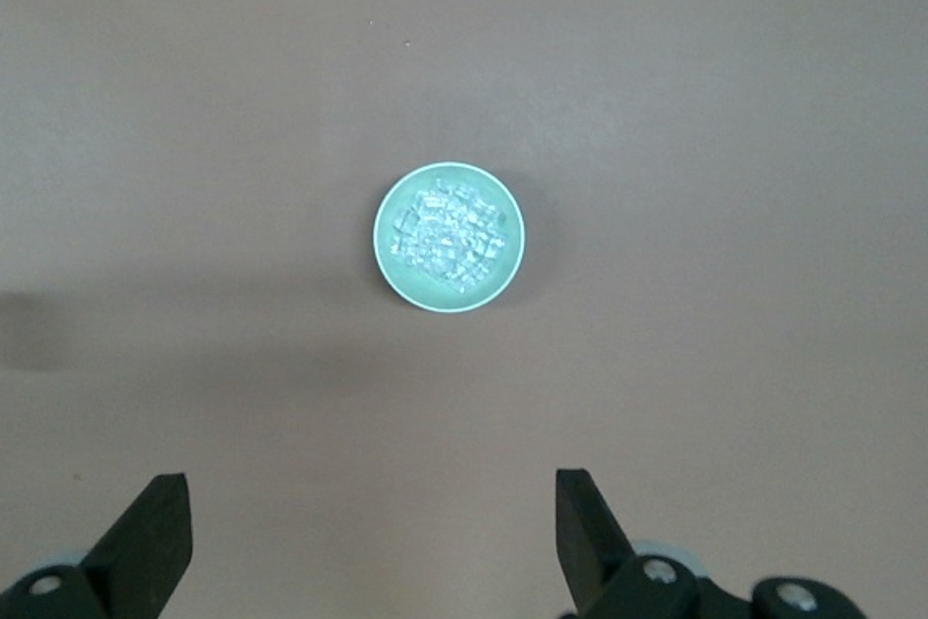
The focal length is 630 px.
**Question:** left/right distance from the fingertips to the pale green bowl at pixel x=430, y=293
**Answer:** Right: 3.0 centimetres

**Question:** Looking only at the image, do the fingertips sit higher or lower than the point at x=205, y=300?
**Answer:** Lower

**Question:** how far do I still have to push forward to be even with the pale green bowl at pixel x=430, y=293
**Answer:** 42.8 centimetres

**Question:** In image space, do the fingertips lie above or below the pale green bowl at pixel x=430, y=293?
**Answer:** Below

